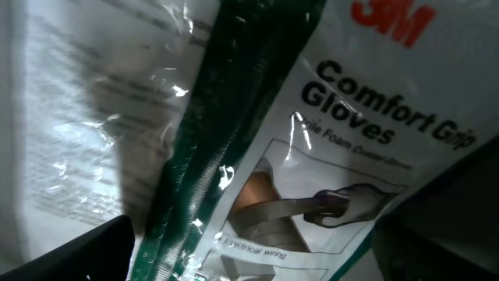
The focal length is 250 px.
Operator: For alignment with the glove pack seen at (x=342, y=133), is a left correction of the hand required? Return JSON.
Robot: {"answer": false}
